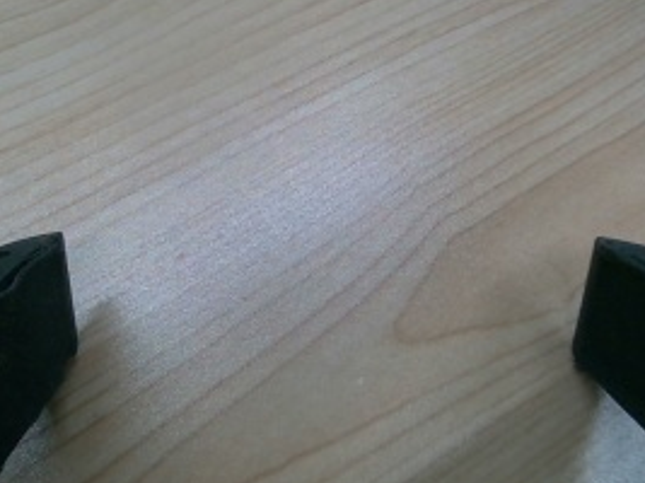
> In this photo, does point (390, 42) lie less than 20 centimetres from the point the shot was taken from? Reply YES or NO.
YES.
> Is the distance from the camera to point (518, 47) greater than the distance to point (612, 462)? Reply YES or NO.
YES.
> Can you tell how far point (204, 233) is from the camera? Measure in centimetres. Roughly is fine. Just the number.
11
> What is the distance between the camera and point (322, 307)? Measure in centimetres. Roughly is fine. Just the number.
10
> Which of these two is further from the camera: point (88, 90), point (177, 344)?
point (88, 90)
